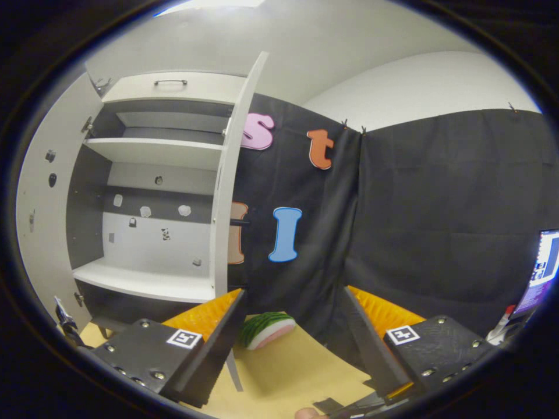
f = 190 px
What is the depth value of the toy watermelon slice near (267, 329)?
76.8 centimeters
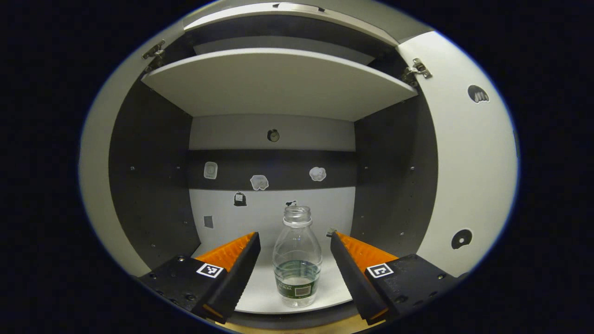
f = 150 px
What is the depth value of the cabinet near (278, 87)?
22.6 centimeters
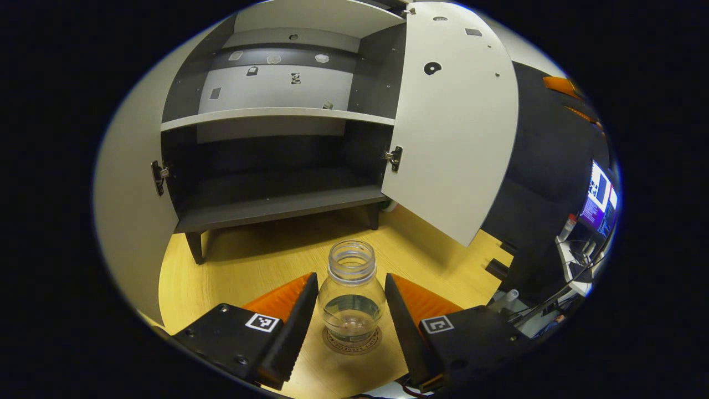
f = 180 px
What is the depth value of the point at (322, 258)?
33.4 centimeters
